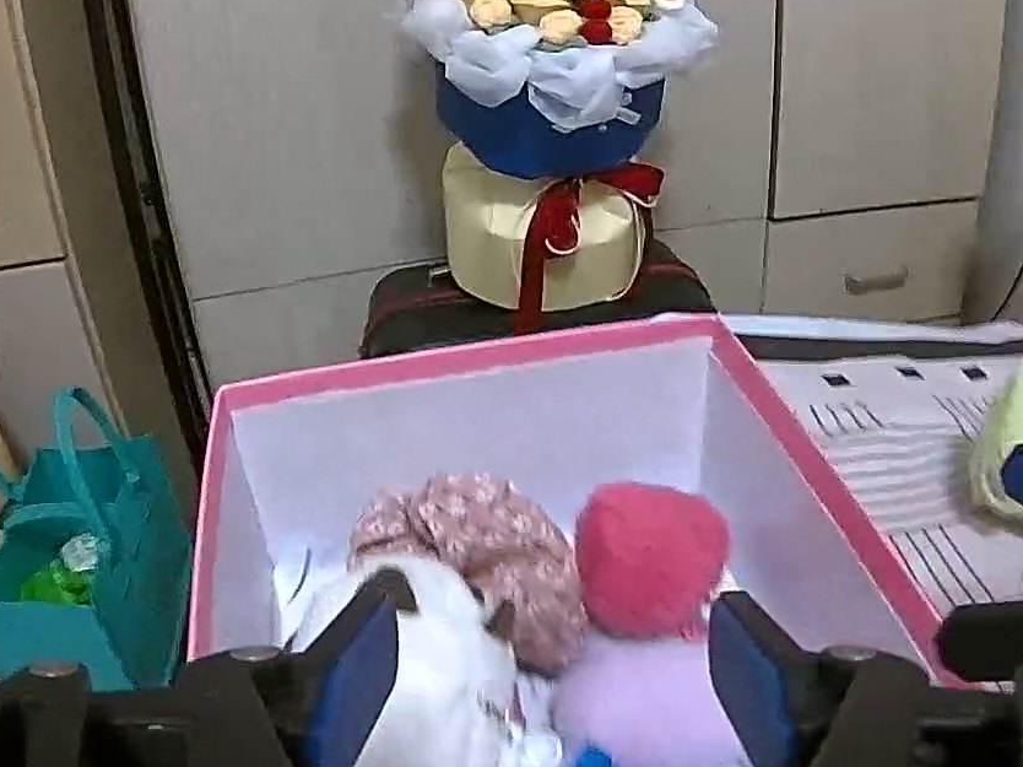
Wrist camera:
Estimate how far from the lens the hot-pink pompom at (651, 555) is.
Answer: It's roughly 31.5 centimetres from the lens.
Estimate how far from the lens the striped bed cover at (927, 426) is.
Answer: It's roughly 49.5 centimetres from the lens.
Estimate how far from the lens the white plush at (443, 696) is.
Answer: It's roughly 25.8 centimetres from the lens.
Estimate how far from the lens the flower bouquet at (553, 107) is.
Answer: It's roughly 68.7 centimetres from the lens.
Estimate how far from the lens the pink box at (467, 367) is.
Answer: It's roughly 36.0 centimetres from the lens.
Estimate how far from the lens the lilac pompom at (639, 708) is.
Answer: It's roughly 30.2 centimetres from the lens.
